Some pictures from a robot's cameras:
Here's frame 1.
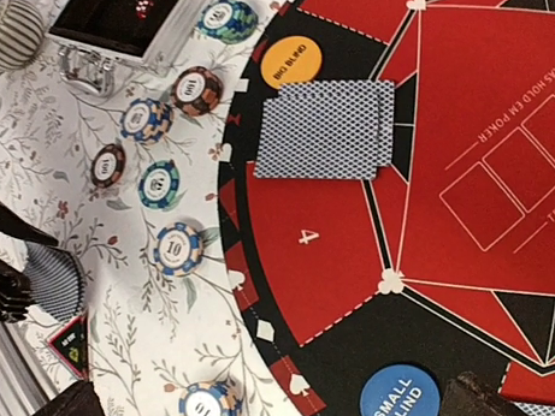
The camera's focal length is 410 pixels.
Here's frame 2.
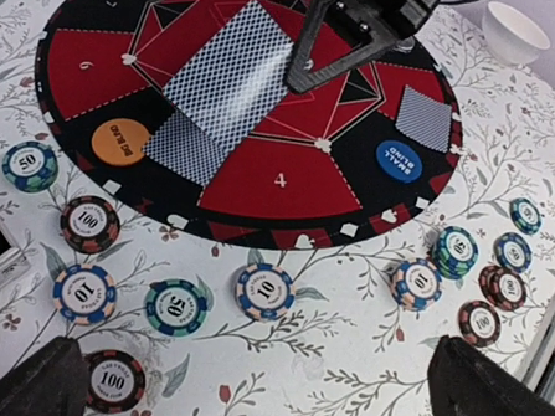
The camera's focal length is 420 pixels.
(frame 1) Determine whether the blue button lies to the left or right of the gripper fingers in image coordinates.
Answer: right
